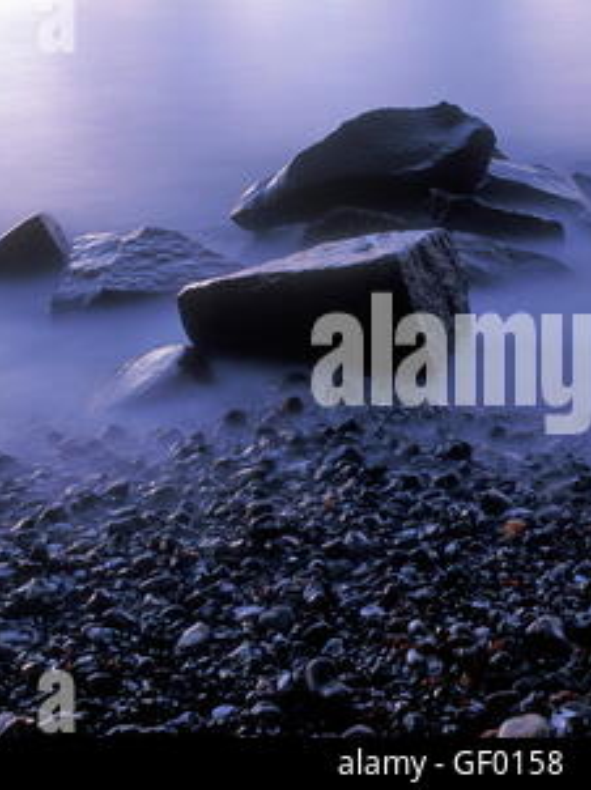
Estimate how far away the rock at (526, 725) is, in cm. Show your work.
Opposite edges: (496, 729), (549, 729)
Physical size ≈ 12.6 cm
Apparent size = 549 − 496 = 53 px
Focal length ≈ 1080 px
Depth = focal length × physical size / apparent size = 1080 × 12.6 / 53 = 256.8 cm
